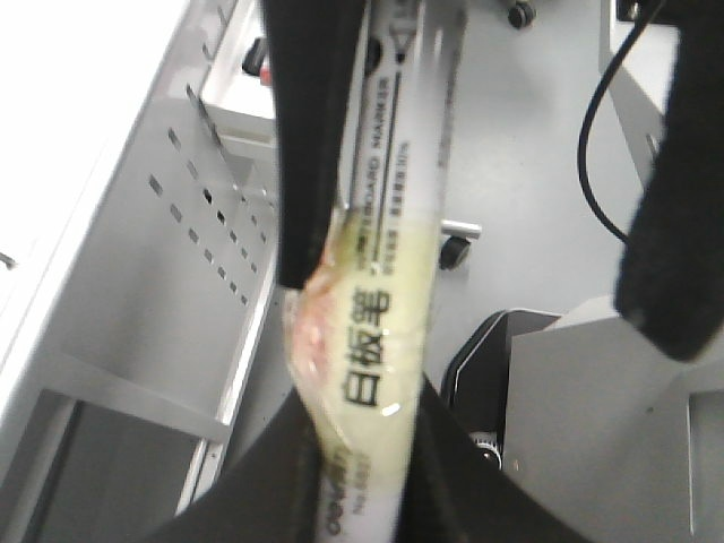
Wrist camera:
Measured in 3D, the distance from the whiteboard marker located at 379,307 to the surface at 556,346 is 704 mm.
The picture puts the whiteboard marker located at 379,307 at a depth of 88 mm.
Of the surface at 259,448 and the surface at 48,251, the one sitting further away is the surface at 48,251.
